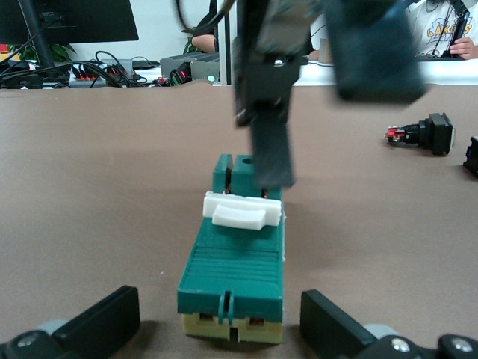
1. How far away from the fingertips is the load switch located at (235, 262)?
approx. 4.6 centimetres
